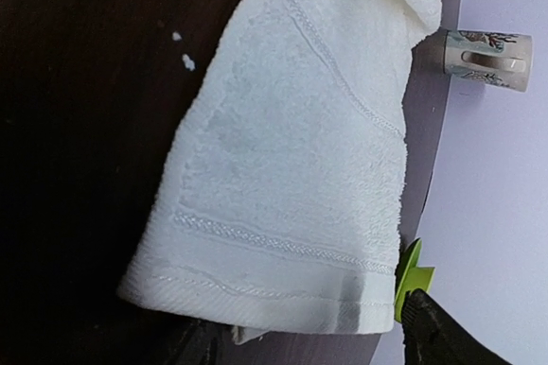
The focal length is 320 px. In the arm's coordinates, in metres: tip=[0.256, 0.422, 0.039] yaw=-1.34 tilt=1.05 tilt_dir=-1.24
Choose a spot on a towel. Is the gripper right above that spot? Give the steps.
Towel: at (272, 229)
Spot straight below the gripper: (287, 298)
Error right in the image ≈ 0.006 m (as if seen from straight overhead; perspective puts the point's pixel left of the landing spot)
Error up in the image ≈ 0.022 m
Image right, in the arm's axes = (cos(yaw), sin(yaw)) = (cos(-1.34), sin(-1.34)) = (0.229, -0.973)
Image up, in the arm's axes = (-sin(yaw), cos(yaw)) = (0.973, 0.229)
Move = error right · image right + error up · image up = 0.006 · (0.229, -0.973) + 0.022 · (0.973, 0.229) = (0.023, -0.001) m
Goal = tip + move = (0.256, 0.422) + (0.023, -0.001) = (0.279, 0.421) m
Distance to move = √(0.023² + (-0.001)²) = 0.023 m
Lined up (within 0.02 m)? 0.023 ≥ 0.02, so no
